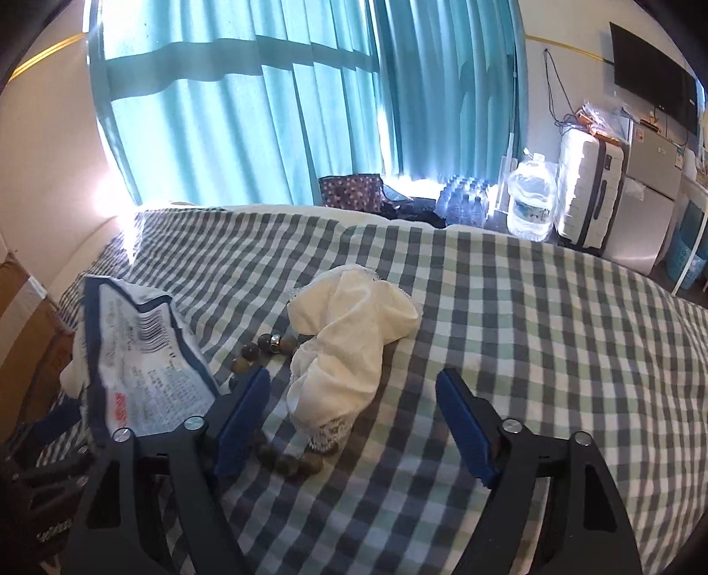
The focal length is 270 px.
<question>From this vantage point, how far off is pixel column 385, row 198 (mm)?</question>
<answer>Pixel column 385, row 198 sits about 1422 millimeters away.</answer>
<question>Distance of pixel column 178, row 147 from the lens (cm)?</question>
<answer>I'd estimate 60.4 centimeters.</answer>
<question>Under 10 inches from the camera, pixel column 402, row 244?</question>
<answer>yes</answer>
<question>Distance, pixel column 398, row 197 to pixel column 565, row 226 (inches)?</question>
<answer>Straight line: 37.0 inches.</answer>
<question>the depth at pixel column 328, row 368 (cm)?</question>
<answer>Around 10.6 centimeters.</answer>
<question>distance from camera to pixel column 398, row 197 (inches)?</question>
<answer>About 58.1 inches.</answer>
